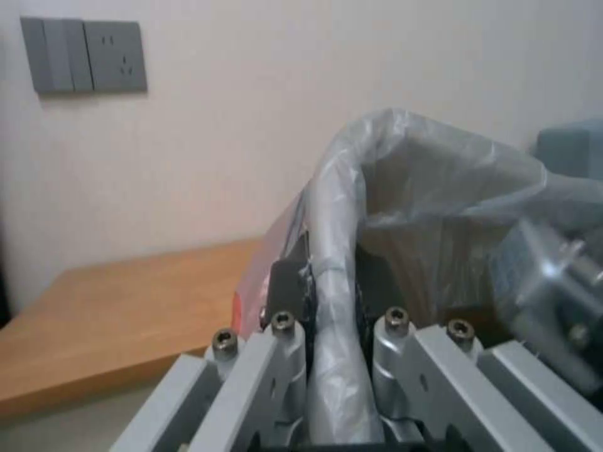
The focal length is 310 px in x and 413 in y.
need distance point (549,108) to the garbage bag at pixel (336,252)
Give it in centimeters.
113.4 cm
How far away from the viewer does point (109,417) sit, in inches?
12.6 in
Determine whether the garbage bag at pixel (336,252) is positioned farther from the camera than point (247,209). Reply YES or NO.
NO
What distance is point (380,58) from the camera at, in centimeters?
71.5 cm
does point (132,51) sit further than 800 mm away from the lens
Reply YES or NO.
NO
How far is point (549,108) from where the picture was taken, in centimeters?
92.5 cm
